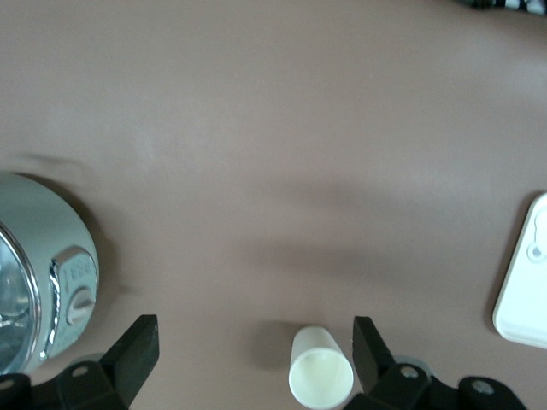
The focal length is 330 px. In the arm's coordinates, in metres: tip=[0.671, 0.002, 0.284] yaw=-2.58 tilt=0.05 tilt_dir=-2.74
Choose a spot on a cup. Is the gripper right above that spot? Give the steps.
Cup: pixel (321, 371)
Going straight down, the gripper lands at: (257, 234)
Error right in the picture ≈ 0.074 m
Error up in the picture ≈ -0.157 m
Picture right, in the arm's axes = (cos(yaw), sin(yaw)) = (cos(-2.58), sin(-2.58)) = (-0.846, -0.533)
Picture up, in the arm's axes = (-sin(yaw), cos(yaw)) = (0.533, -0.846)
Move = error right × picture right + error up × picture up = 0.074 × (-0.846, -0.533) + (-0.157) × (0.533, -0.846) = (-0.146, 0.093) m
New position = tip + move = (0.671, 0.002) + (-0.146, 0.093) = (0.525, 0.095) m
Length of the move = √((-0.146)² + 0.093²) = 0.173 m
Lined up (within 0.02 m)? 0.173 ≥ 0.02, so no
